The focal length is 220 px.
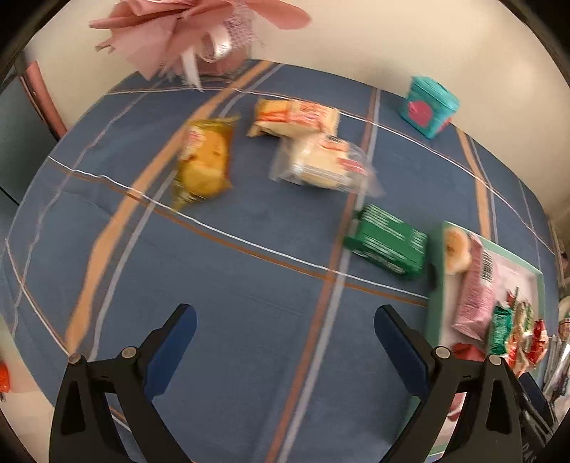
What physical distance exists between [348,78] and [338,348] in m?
0.454

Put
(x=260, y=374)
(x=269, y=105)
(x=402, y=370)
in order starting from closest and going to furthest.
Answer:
(x=402, y=370)
(x=260, y=374)
(x=269, y=105)

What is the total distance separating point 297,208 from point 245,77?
0.296 metres

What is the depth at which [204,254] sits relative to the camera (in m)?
0.180

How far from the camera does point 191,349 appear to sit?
149 millimetres

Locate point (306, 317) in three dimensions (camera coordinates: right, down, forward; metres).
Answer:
(0.018, 0.057, 0.166)

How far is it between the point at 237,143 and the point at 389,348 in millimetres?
242

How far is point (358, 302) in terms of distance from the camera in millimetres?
172

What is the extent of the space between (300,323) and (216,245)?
9.6cm

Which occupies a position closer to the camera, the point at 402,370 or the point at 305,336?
the point at 402,370

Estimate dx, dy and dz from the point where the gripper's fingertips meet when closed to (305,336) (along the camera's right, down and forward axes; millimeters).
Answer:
(17, 36, 29)

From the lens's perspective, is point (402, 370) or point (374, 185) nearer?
point (402, 370)

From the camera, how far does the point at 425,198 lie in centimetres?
21.6

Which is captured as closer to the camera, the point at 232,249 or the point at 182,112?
the point at 232,249

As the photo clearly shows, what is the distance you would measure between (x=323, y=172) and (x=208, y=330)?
16.0 cm

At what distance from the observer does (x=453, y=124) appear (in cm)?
30.6

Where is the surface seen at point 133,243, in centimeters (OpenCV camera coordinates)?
(-14.9, -0.2, 17.9)

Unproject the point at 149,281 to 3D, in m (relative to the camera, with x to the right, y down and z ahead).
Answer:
(-0.120, 0.033, 0.167)

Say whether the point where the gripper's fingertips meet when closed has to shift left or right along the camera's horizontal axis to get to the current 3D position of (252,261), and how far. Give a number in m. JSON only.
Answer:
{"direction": "left", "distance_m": 0.026}

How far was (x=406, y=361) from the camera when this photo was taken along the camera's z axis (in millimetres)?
69

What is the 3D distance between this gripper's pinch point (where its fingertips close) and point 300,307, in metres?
0.043

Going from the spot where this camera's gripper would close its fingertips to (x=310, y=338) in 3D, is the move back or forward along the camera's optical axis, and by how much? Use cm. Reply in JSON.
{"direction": "forward", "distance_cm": 2.9}

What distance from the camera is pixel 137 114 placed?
0.857 ft

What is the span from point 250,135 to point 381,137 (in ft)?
0.562

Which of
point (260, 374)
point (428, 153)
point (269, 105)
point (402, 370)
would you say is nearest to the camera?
point (402, 370)

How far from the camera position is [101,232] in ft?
0.586

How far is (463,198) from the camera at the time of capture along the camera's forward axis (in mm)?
222
